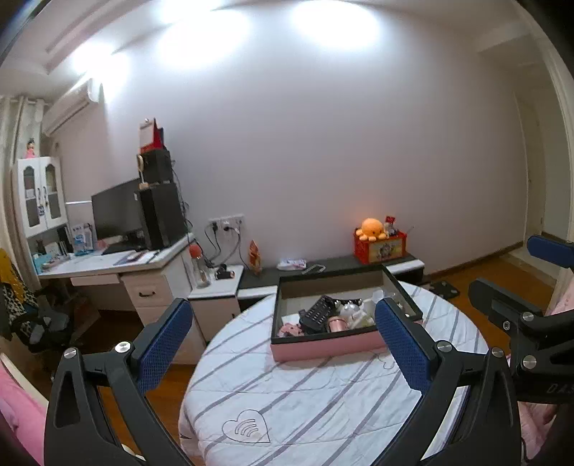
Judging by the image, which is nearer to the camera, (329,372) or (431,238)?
(329,372)

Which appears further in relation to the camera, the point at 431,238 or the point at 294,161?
the point at 431,238

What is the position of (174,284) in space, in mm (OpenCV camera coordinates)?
(-573, 259, 1063)

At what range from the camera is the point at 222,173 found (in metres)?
1.381

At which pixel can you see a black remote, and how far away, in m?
(317,310), 0.430 m

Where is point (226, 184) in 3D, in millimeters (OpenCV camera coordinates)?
(-363, -339, 1403)

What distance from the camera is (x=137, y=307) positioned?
40.06 inches

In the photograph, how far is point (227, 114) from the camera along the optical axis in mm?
1276

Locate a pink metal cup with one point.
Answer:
(337, 324)

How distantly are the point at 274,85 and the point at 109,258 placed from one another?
1599 millimetres

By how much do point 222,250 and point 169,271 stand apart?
511 mm

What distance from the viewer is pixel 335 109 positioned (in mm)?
1288

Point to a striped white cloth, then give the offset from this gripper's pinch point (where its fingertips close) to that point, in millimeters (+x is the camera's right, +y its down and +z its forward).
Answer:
(304,397), offset (35, 211, 138)

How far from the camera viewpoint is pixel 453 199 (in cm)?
146.6

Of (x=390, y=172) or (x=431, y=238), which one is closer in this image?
(x=390, y=172)

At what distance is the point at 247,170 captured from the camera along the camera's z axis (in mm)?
1383

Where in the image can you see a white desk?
(120, 269)

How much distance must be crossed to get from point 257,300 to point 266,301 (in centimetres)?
69.0

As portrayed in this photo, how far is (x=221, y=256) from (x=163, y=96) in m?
1.281

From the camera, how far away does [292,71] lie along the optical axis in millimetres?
1206

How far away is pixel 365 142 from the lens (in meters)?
1.351
